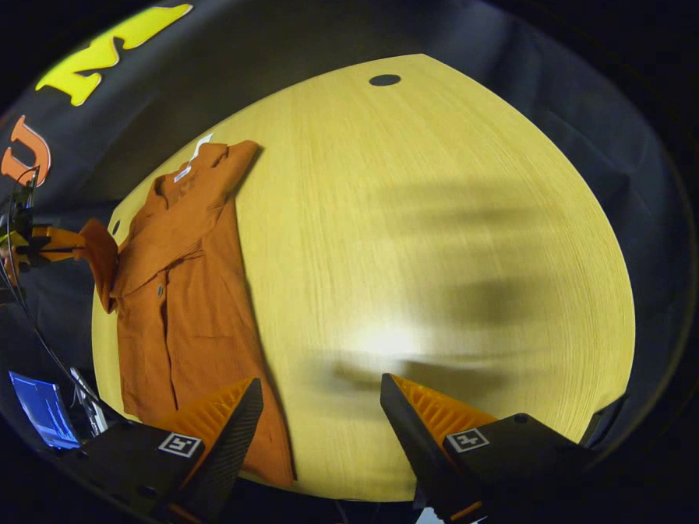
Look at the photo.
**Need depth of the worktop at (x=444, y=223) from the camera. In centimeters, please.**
20 centimeters

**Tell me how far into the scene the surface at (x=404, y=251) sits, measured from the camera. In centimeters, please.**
21 centimeters

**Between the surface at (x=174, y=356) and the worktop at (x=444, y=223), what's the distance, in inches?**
15 inches

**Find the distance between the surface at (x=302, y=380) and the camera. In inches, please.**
8 inches

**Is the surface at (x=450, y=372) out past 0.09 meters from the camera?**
yes

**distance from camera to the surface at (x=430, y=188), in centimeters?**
22 centimeters

